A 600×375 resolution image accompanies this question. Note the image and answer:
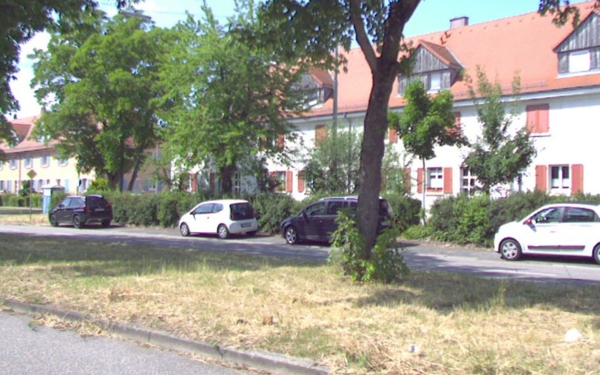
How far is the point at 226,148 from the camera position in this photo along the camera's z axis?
2942 cm

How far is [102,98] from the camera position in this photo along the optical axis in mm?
36975

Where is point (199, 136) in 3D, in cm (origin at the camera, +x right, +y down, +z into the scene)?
(-458, -222, 2963)

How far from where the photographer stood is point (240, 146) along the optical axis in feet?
90.9

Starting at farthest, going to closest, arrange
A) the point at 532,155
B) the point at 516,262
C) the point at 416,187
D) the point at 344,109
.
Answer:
the point at 344,109, the point at 416,187, the point at 532,155, the point at 516,262

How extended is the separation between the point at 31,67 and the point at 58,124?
571cm

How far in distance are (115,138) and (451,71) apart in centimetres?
2294

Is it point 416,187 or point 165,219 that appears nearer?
point 416,187

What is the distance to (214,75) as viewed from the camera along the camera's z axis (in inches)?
1177

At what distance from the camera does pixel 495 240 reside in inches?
719

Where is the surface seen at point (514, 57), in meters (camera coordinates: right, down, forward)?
(11.14, -6.58, 33.84)

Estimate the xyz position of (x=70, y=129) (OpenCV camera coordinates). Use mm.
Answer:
(-14253, -3539, 40706)

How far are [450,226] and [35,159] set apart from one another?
62904 mm

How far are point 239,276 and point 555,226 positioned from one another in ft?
34.7

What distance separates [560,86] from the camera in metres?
29.9

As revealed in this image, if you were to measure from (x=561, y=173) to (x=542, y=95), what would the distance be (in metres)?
3.60

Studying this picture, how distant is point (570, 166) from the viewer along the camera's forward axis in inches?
1169

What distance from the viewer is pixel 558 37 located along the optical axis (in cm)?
3277

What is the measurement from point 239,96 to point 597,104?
1576 cm

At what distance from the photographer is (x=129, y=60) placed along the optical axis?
39175 millimetres

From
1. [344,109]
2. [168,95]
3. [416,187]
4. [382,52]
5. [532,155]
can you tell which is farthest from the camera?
[344,109]

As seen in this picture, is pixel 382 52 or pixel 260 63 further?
pixel 260 63
